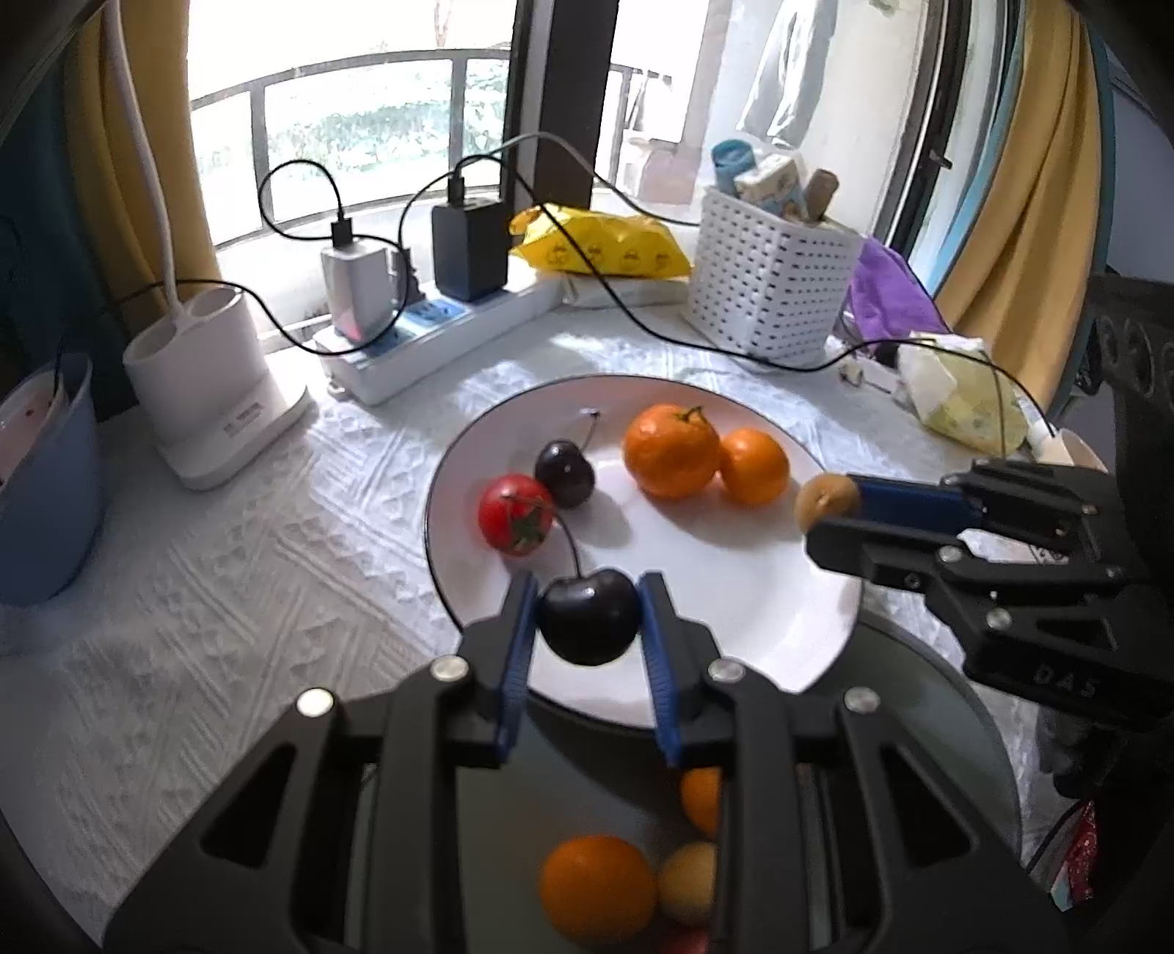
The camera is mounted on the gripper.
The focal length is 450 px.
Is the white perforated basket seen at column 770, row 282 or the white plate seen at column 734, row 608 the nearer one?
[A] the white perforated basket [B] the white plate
[B] the white plate
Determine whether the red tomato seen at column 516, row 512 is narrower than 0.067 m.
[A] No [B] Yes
[B] Yes
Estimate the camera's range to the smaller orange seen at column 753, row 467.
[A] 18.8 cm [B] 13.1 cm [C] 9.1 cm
[A] 18.8 cm
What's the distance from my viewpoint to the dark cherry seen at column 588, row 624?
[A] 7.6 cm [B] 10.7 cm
[B] 10.7 cm
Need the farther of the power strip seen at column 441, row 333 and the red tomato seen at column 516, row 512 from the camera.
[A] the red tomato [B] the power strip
[B] the power strip
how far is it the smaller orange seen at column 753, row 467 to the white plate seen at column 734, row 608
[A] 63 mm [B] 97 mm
[A] 63 mm
